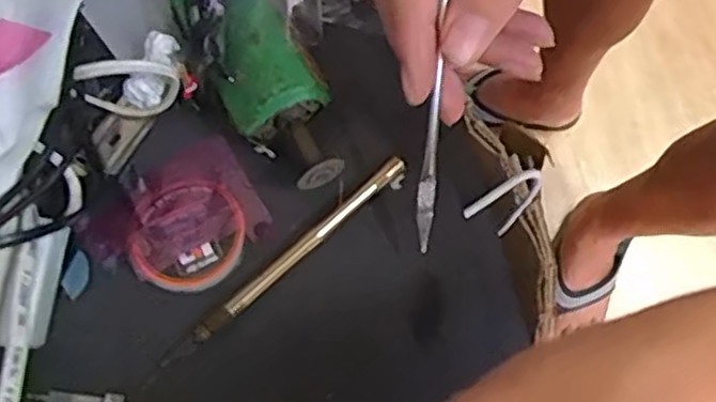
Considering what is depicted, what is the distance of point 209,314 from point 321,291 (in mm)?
48

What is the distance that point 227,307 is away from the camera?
29.7cm

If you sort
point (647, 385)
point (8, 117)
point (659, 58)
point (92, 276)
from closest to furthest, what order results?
point (647, 385) < point (8, 117) < point (92, 276) < point (659, 58)

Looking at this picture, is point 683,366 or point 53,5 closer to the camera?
point 683,366

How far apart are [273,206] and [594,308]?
835 mm

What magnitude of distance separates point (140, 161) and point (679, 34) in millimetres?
1128

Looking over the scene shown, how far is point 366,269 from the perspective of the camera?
1.041 ft

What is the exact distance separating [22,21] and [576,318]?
89.6 centimetres

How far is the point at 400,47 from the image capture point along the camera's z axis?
0.262 meters

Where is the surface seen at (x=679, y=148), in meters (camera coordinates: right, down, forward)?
(0.364, -0.060, 0.819)

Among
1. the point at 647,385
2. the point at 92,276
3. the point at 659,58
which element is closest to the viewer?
the point at 647,385

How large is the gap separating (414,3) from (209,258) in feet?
0.436

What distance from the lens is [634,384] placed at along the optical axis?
169 mm

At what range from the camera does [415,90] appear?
265mm

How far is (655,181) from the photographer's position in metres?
0.846

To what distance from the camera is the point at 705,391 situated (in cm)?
16.9

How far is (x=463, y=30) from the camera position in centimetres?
25.9

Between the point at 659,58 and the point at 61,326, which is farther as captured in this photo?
the point at 659,58

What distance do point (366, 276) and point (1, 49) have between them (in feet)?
0.587

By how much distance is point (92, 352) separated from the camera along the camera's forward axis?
298mm

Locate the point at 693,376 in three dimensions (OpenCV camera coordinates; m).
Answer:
(0.079, 0.041, 0.170)

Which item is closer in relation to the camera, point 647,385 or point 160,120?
point 647,385

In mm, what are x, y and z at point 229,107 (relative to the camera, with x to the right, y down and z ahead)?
(-55, -40, 310)
